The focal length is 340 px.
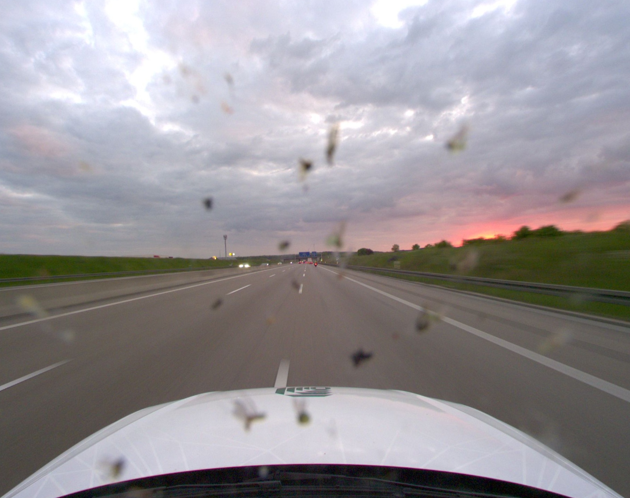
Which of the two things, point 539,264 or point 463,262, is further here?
point 463,262

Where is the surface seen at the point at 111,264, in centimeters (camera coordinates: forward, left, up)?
(5378, 3360, -255)

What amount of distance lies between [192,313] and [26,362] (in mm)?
4832

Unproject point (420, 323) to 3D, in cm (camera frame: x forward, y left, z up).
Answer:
(785, -240, -170)

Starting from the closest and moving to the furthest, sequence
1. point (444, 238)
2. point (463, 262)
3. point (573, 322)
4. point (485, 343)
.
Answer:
point (485, 343) → point (573, 322) → point (463, 262) → point (444, 238)

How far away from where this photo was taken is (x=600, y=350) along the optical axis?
5.54 meters

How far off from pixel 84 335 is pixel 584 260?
16.3 m

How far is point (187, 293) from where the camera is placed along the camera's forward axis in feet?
51.9

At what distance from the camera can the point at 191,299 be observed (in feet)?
44.6

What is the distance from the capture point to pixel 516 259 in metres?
17.3

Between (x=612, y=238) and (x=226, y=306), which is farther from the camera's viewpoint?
(x=612, y=238)

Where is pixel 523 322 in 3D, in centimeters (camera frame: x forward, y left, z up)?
(801, -480, -167)

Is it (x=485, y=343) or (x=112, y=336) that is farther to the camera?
(x=112, y=336)

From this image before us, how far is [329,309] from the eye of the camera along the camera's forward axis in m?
10.0

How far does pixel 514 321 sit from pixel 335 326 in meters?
4.15

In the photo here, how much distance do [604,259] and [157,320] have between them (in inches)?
573

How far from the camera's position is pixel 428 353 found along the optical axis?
17.6 feet

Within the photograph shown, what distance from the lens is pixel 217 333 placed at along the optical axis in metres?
6.93

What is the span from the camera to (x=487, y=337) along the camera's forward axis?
6433 mm

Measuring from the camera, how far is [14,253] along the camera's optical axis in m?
37.6

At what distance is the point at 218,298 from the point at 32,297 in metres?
6.13

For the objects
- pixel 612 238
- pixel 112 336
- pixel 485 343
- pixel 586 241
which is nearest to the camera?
pixel 485 343

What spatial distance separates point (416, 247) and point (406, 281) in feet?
49.5
